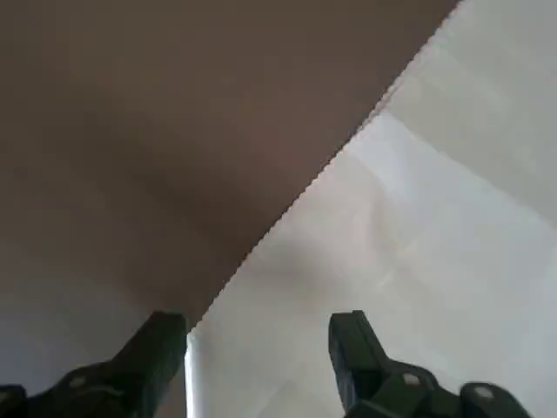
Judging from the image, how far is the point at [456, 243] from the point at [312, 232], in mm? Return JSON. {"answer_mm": 104}
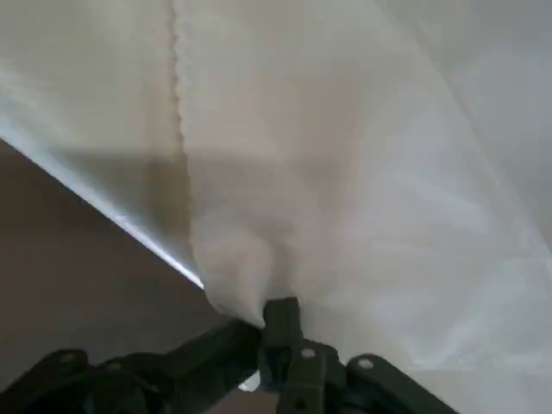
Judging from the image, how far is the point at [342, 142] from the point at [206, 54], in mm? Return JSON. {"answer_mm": 74}
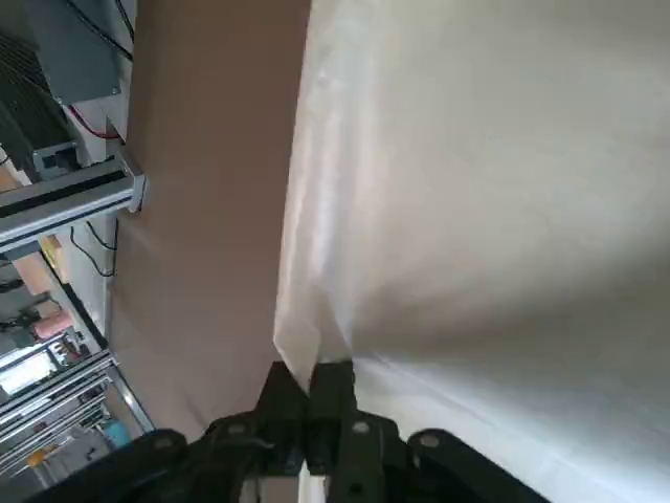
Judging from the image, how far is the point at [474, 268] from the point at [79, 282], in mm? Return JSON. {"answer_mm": 1199}
